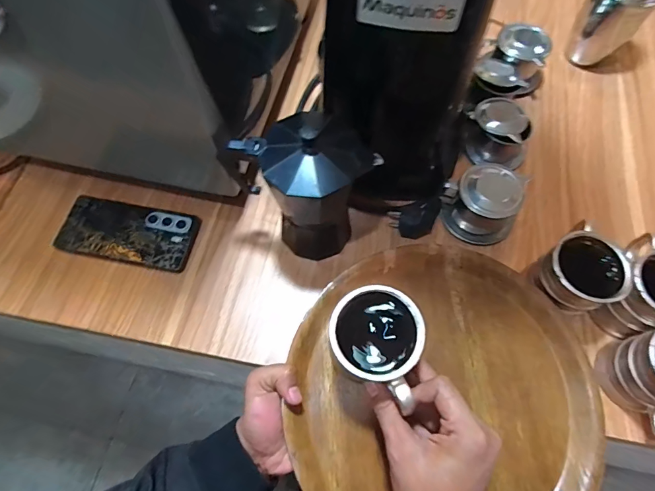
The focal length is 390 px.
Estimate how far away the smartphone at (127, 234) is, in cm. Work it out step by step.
Edge pixels: (64, 220), (193, 246)
Physical size across the view ~ 16.4 cm
Size in the image = sqrt((193 - 64)**2 + (246 - 220)**2) = 132 px
Depth = focal length * physical size / size in the image = 390 * 16.4 / 132 = 48.5 cm
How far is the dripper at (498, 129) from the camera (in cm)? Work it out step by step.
Edge pixels: (504, 98), (504, 167)
Physical size across the view ~ 9.2 cm
Size in the image = 167 - 98 = 69 px
Depth = focal length * physical size / size in the image = 390 * 9.2 / 69 = 52.0 cm
